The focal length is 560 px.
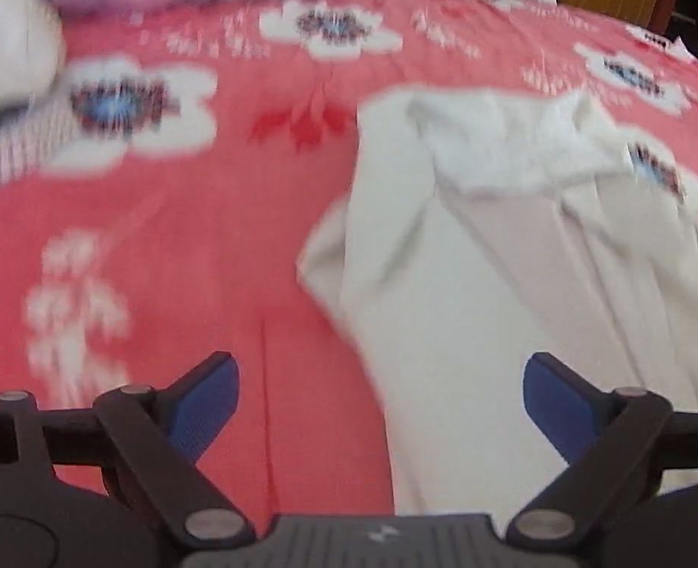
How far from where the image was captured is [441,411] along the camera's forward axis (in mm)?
310

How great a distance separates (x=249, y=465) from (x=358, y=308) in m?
0.132

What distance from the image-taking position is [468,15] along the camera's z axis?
0.978m

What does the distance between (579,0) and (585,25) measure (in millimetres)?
1199

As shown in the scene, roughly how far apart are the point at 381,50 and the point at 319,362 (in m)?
0.574

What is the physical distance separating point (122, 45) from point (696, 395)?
0.730 m

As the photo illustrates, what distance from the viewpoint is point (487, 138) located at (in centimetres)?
56.8

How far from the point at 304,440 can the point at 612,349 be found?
0.228 m

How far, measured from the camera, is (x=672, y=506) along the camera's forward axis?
0.059 meters

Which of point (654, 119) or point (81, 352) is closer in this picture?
point (81, 352)

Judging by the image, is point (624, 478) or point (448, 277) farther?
point (448, 277)

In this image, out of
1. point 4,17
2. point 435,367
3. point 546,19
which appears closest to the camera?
point 435,367

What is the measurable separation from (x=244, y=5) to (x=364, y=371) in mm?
695

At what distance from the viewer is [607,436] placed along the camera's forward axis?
0.080 m

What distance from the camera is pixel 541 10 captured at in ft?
3.733

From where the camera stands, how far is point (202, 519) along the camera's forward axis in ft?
0.211

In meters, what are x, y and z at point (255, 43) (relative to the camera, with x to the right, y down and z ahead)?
(-0.131, -0.324, 0.705)

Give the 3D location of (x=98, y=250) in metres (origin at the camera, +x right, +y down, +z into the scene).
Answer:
(-0.179, -0.021, 0.372)

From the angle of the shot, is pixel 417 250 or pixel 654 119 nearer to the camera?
pixel 417 250

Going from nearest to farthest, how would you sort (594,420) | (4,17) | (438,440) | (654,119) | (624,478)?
(624,478)
(594,420)
(438,440)
(4,17)
(654,119)

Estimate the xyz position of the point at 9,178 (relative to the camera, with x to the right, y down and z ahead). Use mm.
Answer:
(-297, -84, 417)

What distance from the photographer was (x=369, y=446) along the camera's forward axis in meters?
0.291

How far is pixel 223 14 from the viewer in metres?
0.759
